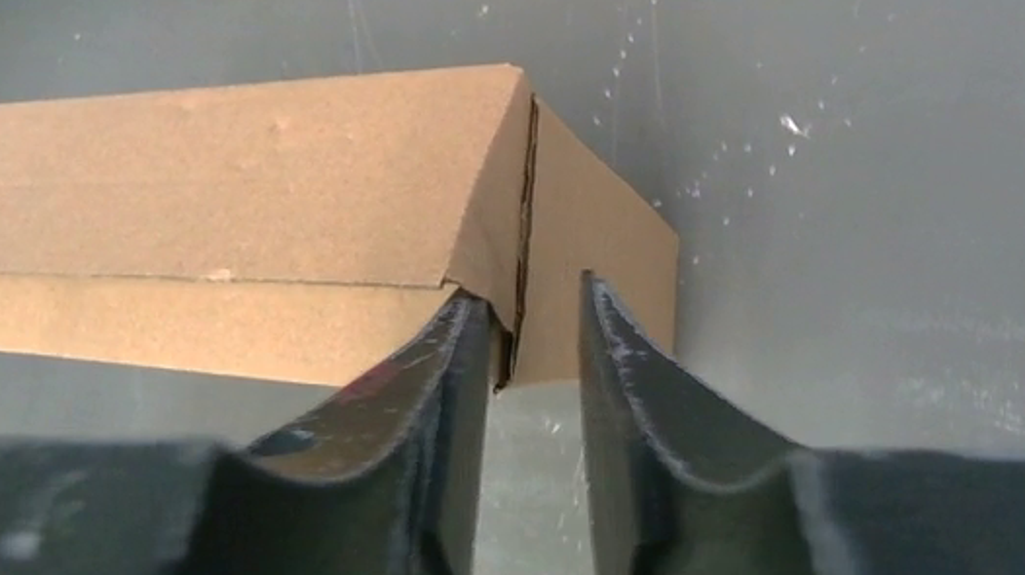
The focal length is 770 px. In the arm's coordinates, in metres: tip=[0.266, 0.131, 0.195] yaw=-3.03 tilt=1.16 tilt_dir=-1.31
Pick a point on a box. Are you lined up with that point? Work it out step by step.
Box: pixel (271, 230)
Spot straight below the gripper: (687, 344)
Offset right in the image ≈ -0.053 m
Offset up in the image ≈ 0.013 m
Image right, in the arm's axes = (cos(yaw), sin(yaw)) = (cos(-3.03), sin(-3.03)) = (-0.994, -0.111)
Image up, in the arm's axes = (-sin(yaw), cos(yaw)) = (0.111, -0.994)
Move = offset right × image right + offset up × image up = -0.053 × (-0.994, -0.111) + 0.013 × (0.111, -0.994) = (0.054, -0.007) m
Target = tip + move = (0.266, 0.131) + (0.054, -0.007) = (0.320, 0.124) m
Distance to move = √(0.054² + (-0.007)²) = 0.054 m
Lined up (within 0.02 m)? 0.054 ≥ 0.02, so no
